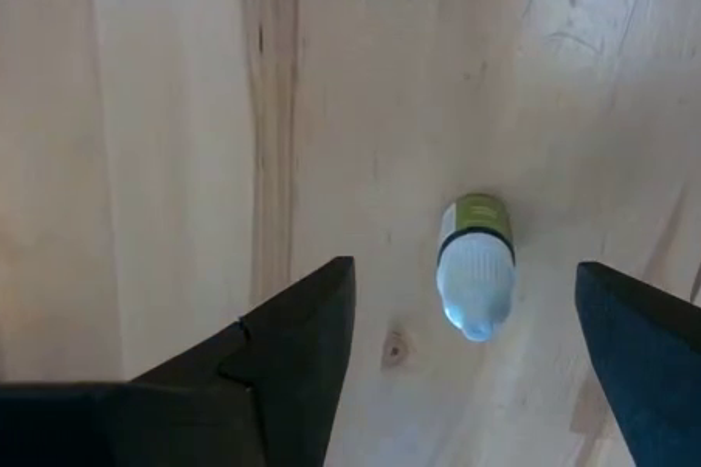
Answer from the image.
How much should the end effector move right or left, up or down, and forward or back to get to the tiny white-capped bottle at (x=476, y=273) in millimetres? I'd say 2mm right, 2mm up and 0mm back.
